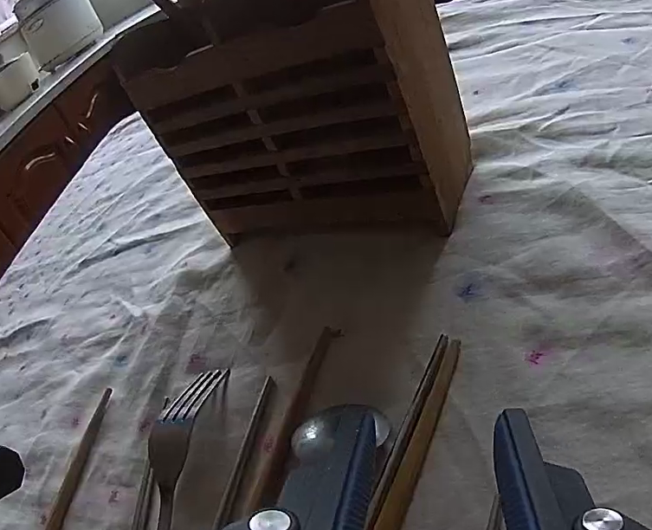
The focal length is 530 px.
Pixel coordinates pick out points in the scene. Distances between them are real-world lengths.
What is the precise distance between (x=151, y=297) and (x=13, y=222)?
103.7 cm

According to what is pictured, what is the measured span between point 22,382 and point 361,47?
0.304 m

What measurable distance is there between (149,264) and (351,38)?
0.713 ft

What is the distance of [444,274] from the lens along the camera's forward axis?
0.751 ft

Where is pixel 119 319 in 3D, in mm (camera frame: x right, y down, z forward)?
(-131, 33, 316)

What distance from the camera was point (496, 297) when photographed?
0.207 metres

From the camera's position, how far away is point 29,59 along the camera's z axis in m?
1.386

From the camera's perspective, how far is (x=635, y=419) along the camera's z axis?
0.144 metres

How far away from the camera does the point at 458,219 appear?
9.90 inches

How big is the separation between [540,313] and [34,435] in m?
0.284

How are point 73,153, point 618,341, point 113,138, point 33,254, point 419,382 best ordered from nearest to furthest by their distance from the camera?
point 618,341 → point 419,382 → point 33,254 → point 113,138 → point 73,153

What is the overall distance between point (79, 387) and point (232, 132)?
16.9 centimetres

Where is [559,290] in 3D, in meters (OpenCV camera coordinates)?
(0.091, 0.010, 0.195)

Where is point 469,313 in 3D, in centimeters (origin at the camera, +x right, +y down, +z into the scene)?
(5.7, 2.0, 20.7)

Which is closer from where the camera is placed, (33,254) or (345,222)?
(345,222)

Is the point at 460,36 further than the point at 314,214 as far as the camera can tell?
Yes

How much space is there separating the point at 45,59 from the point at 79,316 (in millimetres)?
1638

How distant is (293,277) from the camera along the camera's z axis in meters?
0.271

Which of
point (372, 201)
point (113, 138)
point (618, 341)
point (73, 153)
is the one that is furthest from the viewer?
point (73, 153)

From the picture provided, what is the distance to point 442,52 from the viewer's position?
239 mm

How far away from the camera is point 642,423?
0.142m

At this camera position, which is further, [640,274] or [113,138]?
[113,138]

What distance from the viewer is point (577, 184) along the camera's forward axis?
0.232 metres
